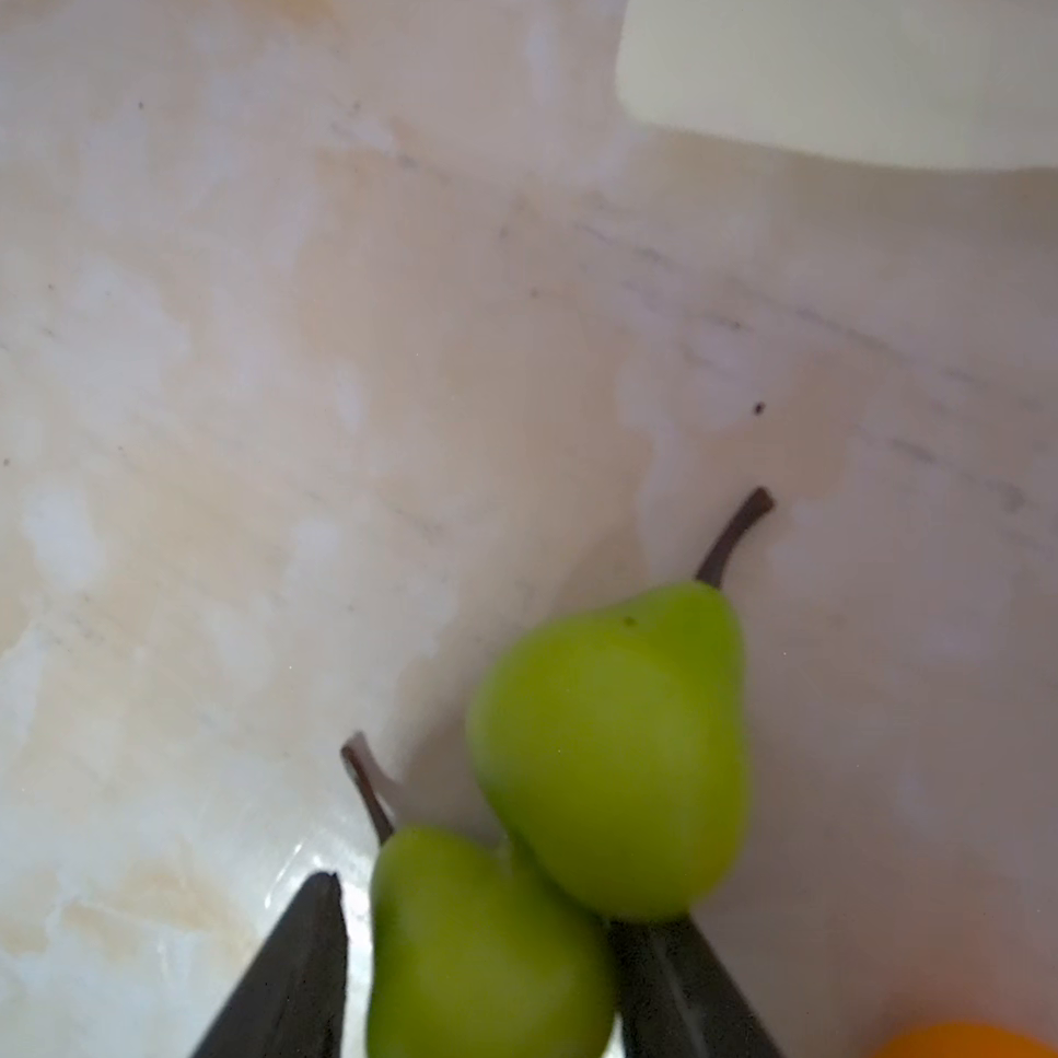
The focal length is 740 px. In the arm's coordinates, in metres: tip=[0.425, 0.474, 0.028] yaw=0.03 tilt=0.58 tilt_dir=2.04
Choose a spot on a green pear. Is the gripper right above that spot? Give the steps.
Green pear: pixel (481, 998)
Going straight down, the gripper lands at: (472, 907)
Offset right in the image ~ 0.005 m
Offset up in the image ~ -0.001 m
Image right, in the arm's axes = (cos(yaw), sin(yaw)) = (cos(0.03), sin(0.03)) = (1.000, 0.030)
Image up, in the arm's axes = (-sin(yaw), cos(yaw)) = (-0.030, 1.000)
Move = offset right * image right + offset up * image up = 0.005 * (1.000, 0.030) + (-0.001) * (-0.030, 1.000) = (0.005, -0.001) m
Target = tip + move = (0.425, 0.474) + (0.005, -0.001) = (0.430, 0.473) m
Length of the move = sqrt(0.005**2 + (-0.001)**2) = 0.005 m
Lined up (within 0.02 m)? 0.005 < 0.02, so yes
